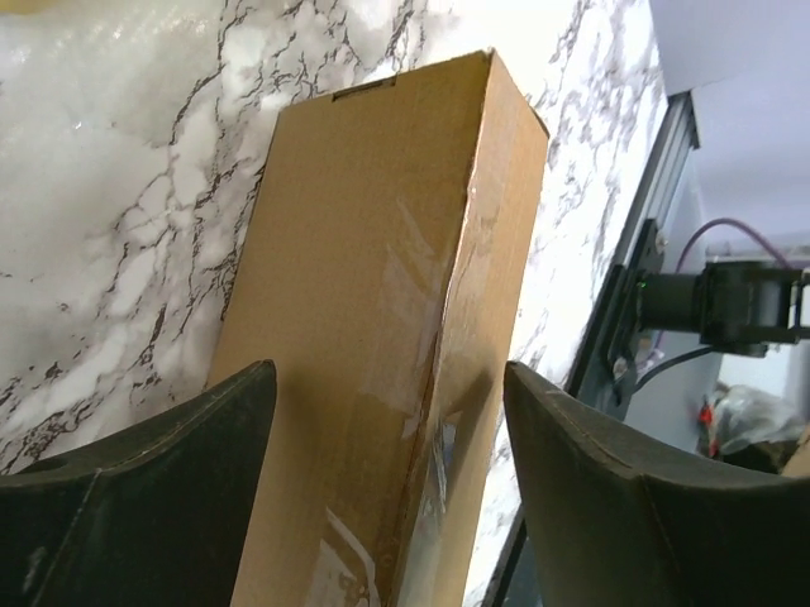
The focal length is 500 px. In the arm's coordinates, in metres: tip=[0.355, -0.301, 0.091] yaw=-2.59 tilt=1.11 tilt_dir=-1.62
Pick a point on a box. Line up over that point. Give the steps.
Box: pixel (381, 272)
Where the gripper would land: (387, 371)
Gap right in the image ≈ -0.009 m
Gap up in the image ≈ 0.029 m
Image right, in the arm's axes = (cos(yaw), sin(yaw)) = (cos(-2.59), sin(-2.59)) = (-0.852, -0.524)
Image up, in the arm's axes = (-sin(yaw), cos(yaw)) = (0.524, -0.852)
Move = gap right · image right + gap up · image up = -0.009 · (-0.852, -0.524) + 0.029 · (0.524, -0.852) = (0.023, -0.020) m
Target = tip + move = (0.355, -0.301) + (0.023, -0.020) = (0.378, -0.321) m
Length of the move = √(0.023² + (-0.020)²) = 0.030 m
Lined up to begin with (within 0.02 m)? 0.030 ≥ 0.02, so no
